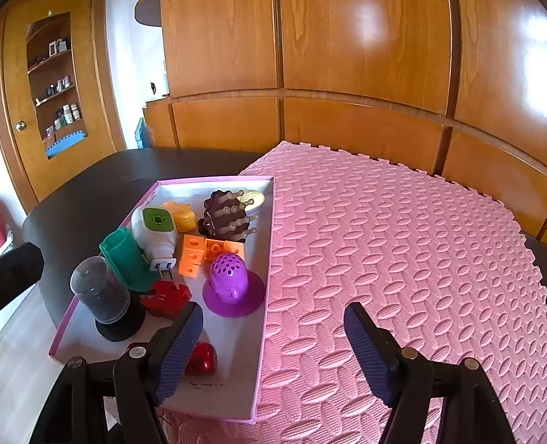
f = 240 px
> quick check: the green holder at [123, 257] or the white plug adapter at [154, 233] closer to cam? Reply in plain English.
The green holder is the nearer one.
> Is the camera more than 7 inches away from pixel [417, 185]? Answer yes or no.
yes
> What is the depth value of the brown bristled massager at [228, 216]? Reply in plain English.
The brown bristled massager at [228, 216] sits about 9.2 inches away.
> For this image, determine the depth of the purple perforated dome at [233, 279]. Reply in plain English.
Its depth is about 7.1 inches.
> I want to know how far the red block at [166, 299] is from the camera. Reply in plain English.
The depth is 7.3 inches.
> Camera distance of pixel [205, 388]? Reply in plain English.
Somewhere near 5.4 inches.
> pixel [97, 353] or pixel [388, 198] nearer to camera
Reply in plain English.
Pixel [97, 353] is closer.
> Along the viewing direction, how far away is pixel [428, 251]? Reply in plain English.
I'd say 9.9 inches.
